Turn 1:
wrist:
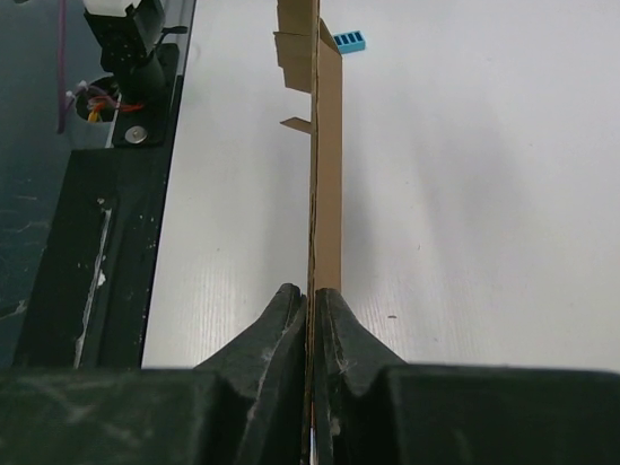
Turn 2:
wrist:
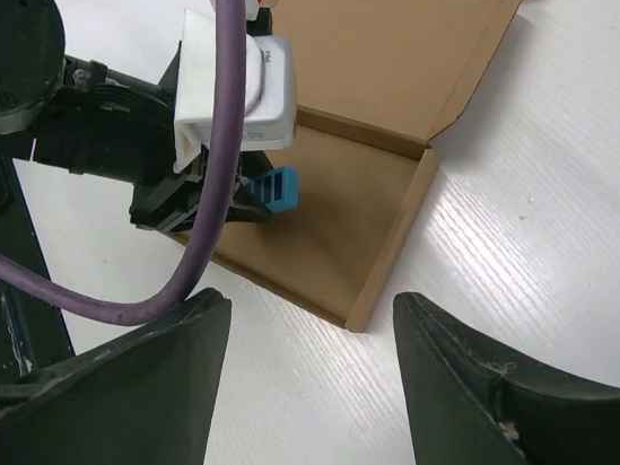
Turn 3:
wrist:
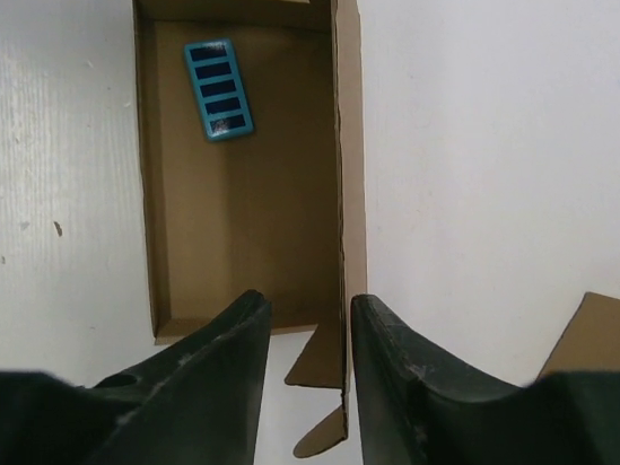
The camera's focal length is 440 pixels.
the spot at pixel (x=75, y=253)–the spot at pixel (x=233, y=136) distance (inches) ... 5
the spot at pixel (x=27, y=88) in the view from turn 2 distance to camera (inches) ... 6
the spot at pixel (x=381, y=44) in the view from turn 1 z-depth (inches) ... 27
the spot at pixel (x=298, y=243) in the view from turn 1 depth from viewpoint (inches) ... 20
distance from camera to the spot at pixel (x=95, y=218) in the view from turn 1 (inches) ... 21
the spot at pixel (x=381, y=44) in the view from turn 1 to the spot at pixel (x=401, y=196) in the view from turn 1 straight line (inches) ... 11
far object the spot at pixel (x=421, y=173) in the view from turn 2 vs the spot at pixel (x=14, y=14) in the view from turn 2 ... spot at pixel (x=421, y=173) in the view from turn 2
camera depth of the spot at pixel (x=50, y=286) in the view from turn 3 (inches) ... 11
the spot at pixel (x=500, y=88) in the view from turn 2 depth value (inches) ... 12
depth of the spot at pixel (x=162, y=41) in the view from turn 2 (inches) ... 19
